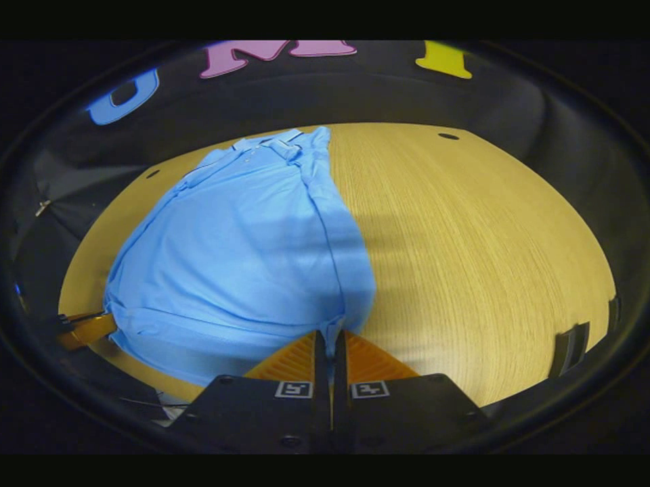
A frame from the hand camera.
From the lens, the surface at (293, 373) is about 3.1 inches away.
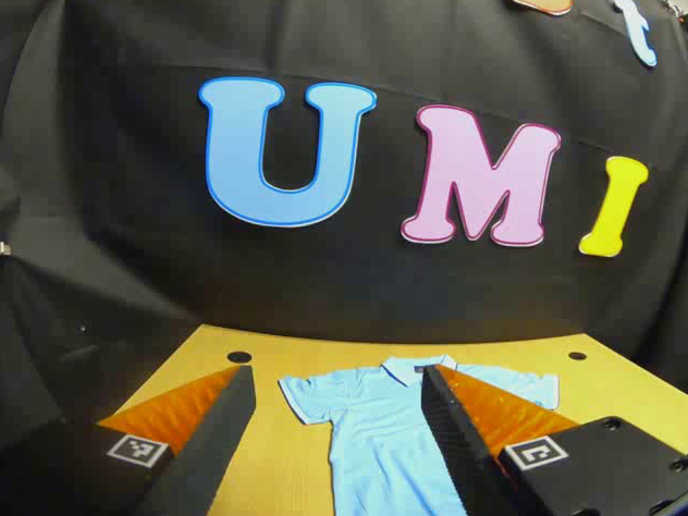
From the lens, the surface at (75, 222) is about 24.1 inches away.
